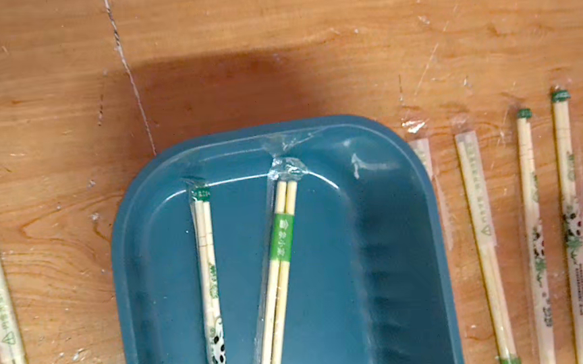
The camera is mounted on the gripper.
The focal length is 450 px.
Question: Which sits closer to the camera, point (403, 228) or point (127, 243), in this frame?
Answer: point (127, 243)

Question: I want to know how far point (92, 46) is from the camera. Use m. Leave out the unit.
Answer: 0.255

Question: For this image, determine the depth of point (204, 85). Use m. Leave out the unit.
Answer: 0.277

Question: Please report the distance between the lens and point (248, 100). Use m. Leave out the unit.
Answer: 0.286

